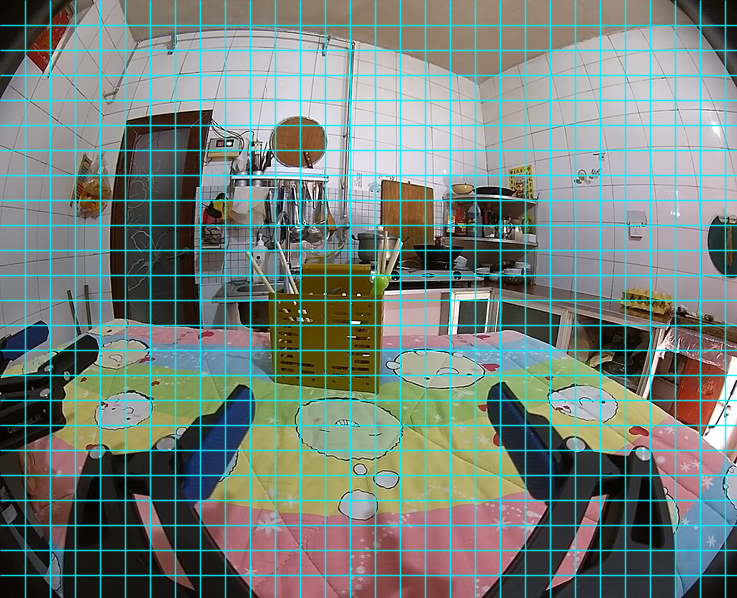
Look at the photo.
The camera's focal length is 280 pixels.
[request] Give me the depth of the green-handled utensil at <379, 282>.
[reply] 0.34 meters
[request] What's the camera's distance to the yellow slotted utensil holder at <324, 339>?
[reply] 0.36 meters
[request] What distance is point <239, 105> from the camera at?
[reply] 1.37 meters
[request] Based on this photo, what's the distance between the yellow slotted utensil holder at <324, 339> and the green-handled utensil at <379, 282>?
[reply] 0.10 meters
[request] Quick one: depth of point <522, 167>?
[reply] 1.88 meters
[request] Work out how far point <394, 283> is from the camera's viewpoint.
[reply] 1.46 meters
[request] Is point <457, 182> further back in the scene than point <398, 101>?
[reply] yep
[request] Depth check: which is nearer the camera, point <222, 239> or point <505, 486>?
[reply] point <505, 486>
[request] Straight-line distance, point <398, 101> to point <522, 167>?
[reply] 1.12 meters
